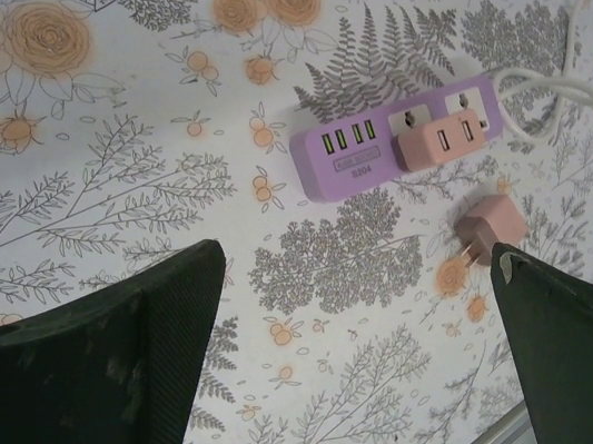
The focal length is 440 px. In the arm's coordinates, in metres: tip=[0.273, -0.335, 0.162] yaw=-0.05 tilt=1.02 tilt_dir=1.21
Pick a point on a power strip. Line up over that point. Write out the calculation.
Power strip: at (347, 156)
Where the gripper would land: (255, 241)
Gap right in the picture ~ 0.050 m
Gap up in the picture ~ 0.054 m
Picture right, in the arm's axes = (cos(yaw), sin(yaw)) = (cos(-0.05), sin(-0.05)) = (0.999, -0.050)
Picture up, in the arm's axes = (-sin(yaw), cos(yaw)) = (0.050, 0.999)
Move = gap right * picture right + gap up * picture up = 0.050 * (0.999, -0.050) + 0.054 * (0.050, 0.999) = (0.053, 0.051) m
New position = tip + move = (0.273, -0.335) + (0.053, 0.051) = (0.326, -0.284) m
Length of the move = sqrt(0.053**2 + 0.051**2) = 0.074 m
Lined up already (within 0.02 m)? 0.074 >= 0.02, so no
